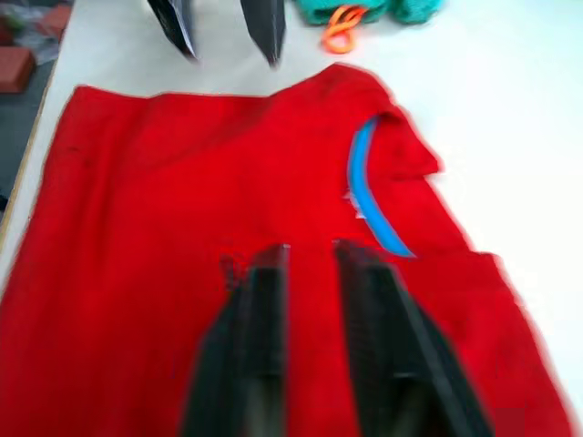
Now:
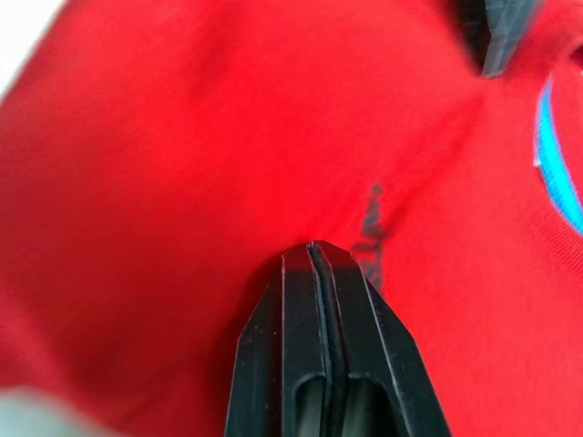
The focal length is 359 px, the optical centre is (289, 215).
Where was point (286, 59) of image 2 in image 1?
[200, 235]
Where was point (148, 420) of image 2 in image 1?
out of view
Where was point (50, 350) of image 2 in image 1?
out of view
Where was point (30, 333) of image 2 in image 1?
out of view
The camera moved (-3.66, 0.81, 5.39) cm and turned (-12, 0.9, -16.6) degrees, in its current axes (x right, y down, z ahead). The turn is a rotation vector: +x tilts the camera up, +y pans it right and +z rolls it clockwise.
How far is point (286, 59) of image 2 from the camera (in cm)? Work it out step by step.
In image 1: (200, 235)
Lens distortion: small
Without the rotation = (200, 235) rotated by (12, -0.9, 16.6) degrees = (201, 132)
Parallax in x = 201 - 286 = -85 px
Pixels from centre = 201 - 289 = -88 px
Depth = (focal length * move right - pixels from centre * move ahead) / parallax = (359 * (-3.66) - (-88) * 5.39) / (-85) = (-1313.94 - (-474.32)) / (-85) = -839.62 / (-85) = 9.9 cm
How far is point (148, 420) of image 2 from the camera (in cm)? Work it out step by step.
In image 1: out of view, so can't triangulate
Depth by eye ≈ 7.3 cm
